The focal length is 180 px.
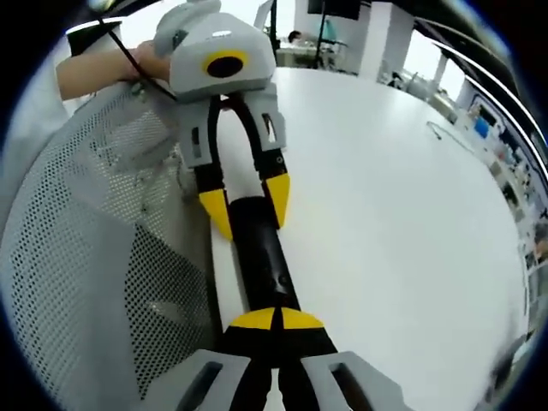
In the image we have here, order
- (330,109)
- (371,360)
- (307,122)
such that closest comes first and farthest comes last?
1. (371,360)
2. (307,122)
3. (330,109)

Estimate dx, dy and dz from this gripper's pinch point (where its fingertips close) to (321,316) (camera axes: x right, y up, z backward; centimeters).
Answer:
(2.8, -2.3, -0.5)

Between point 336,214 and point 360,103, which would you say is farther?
point 360,103

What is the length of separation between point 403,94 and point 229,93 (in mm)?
969

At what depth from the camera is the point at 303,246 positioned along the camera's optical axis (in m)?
0.16

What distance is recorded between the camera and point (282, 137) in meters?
0.14

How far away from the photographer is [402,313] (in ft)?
0.42

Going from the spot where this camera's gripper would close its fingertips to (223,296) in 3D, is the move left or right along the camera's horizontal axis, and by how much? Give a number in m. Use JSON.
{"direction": "left", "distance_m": 0.053}

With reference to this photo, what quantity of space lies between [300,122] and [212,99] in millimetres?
196

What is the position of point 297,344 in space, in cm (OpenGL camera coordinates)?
(0.9, -5.0, -6.1)

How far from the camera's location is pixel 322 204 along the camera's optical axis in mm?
188

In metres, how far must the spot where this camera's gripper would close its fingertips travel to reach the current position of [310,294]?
0.02

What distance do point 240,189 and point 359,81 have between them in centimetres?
72.3

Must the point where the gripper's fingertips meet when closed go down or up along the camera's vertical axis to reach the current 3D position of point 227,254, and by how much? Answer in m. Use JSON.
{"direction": "up", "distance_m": 0.026}

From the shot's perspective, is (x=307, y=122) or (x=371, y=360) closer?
(x=371, y=360)

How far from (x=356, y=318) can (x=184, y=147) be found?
0.665 ft

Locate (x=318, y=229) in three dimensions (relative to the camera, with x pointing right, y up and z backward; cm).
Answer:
(4.3, -0.7, -17.3)

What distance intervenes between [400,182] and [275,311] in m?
0.24

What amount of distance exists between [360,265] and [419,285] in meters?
0.08

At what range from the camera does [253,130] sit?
0.13 m

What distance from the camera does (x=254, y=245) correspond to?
14.7 cm

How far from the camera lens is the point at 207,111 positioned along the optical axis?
0.374 ft

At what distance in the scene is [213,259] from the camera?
6.02 inches

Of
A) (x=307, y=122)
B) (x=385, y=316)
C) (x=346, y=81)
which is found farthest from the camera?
(x=346, y=81)

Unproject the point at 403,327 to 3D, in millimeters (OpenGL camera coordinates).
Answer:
(127, -104, -121)

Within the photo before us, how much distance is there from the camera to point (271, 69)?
9.3 centimetres

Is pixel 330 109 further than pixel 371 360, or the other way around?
pixel 330 109
